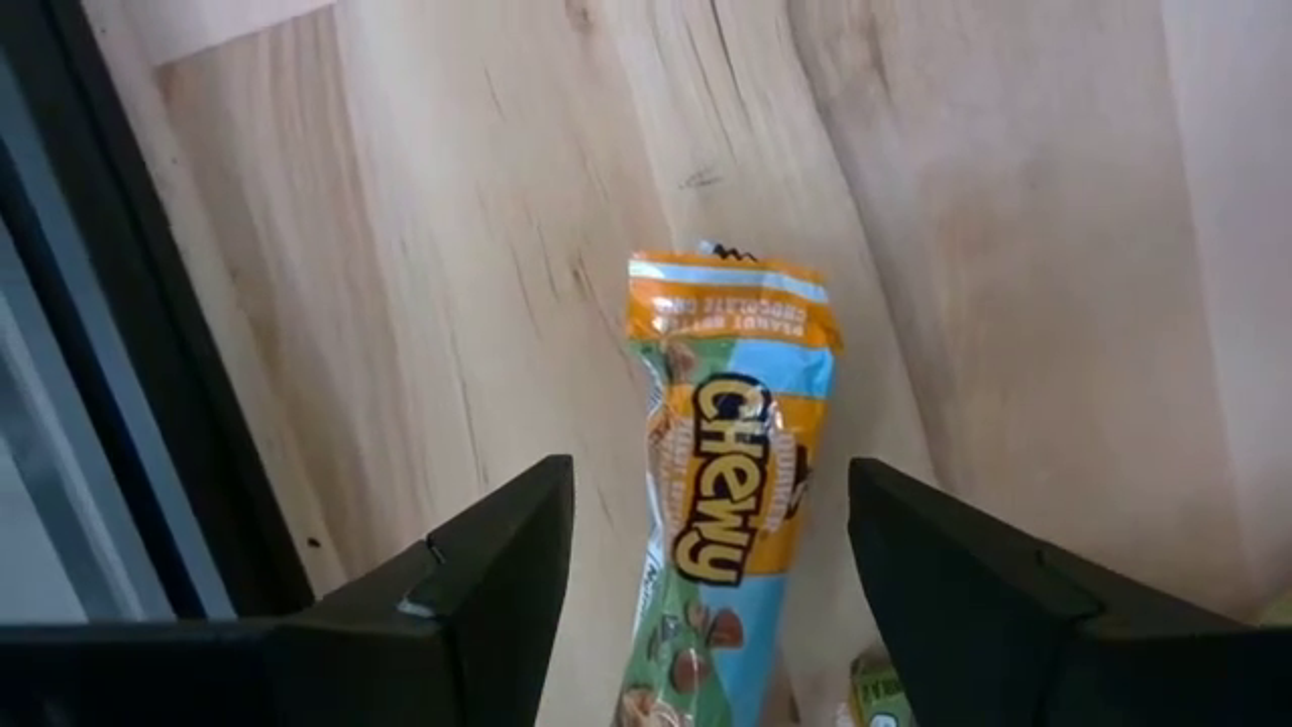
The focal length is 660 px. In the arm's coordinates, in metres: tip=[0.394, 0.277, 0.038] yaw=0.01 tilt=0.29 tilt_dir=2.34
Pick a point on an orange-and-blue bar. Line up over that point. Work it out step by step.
Orange-and-blue bar: at (731, 445)
Spot straight below the gripper: (712, 483)
Gap right in the picture ≈ 0.003 m
Gap up in the picture ≈ 0.008 m
Picture right, in the arm's axes = (cos(yaw), sin(yaw)) = (cos(0.01), sin(0.01)) = (1.000, 0.010)
Picture up, in the arm's axes = (-sin(yaw), cos(yaw)) = (-0.010, 1.000)
Move = gap right · picture right + gap up · picture up = 0.003 · (1.000, 0.010) + 0.008 · (-0.010, 1.000) = (0.003, 0.008) m
Target = tip + move = (0.394, 0.277) + (0.003, 0.008) = (0.397, 0.285) m
Length of the move = √(0.003² + 0.008²) = 0.009 m
Lined up before the move (within 0.02 m)? 0.009 < 0.02, so yes
